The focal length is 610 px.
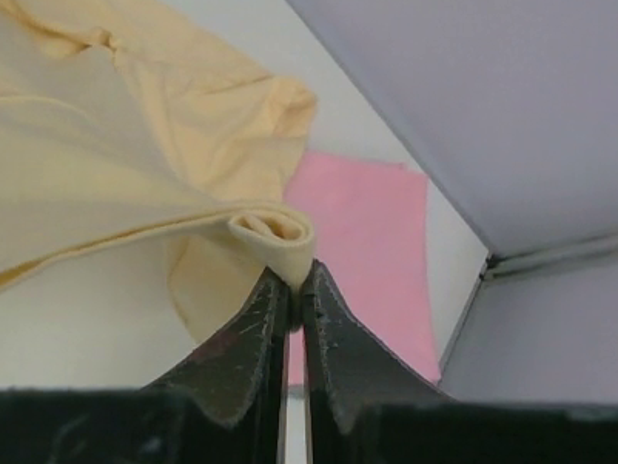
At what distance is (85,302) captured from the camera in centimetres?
48.2

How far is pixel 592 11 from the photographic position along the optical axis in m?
0.555

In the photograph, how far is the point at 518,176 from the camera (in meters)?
0.738

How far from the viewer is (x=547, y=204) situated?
2.450ft

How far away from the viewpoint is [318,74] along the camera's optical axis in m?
0.694

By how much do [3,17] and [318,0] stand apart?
35.9 centimetres

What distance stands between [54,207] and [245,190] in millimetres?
301

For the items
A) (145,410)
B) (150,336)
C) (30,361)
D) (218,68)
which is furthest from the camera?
(218,68)

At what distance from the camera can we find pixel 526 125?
0.680 m

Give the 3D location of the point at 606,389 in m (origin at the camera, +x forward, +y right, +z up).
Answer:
(0.599, 0.293, -0.154)

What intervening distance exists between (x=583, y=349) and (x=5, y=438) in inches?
27.78

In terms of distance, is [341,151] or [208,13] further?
[341,151]

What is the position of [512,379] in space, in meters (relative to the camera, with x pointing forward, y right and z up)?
(0.694, 0.232, -0.167)

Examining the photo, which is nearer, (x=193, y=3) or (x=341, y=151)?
(x=193, y=3)

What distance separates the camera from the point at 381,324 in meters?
0.618

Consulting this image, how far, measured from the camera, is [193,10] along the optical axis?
60.6 centimetres

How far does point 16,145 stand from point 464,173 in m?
0.593

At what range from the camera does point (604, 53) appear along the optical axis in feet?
1.893

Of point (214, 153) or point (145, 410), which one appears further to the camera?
point (214, 153)

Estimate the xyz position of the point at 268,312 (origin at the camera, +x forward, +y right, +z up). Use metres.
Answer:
(0.107, -0.007, -0.014)

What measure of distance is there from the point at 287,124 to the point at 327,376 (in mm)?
565

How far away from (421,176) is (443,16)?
179 millimetres

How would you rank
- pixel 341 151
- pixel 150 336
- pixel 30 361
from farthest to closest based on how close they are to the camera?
pixel 341 151
pixel 150 336
pixel 30 361
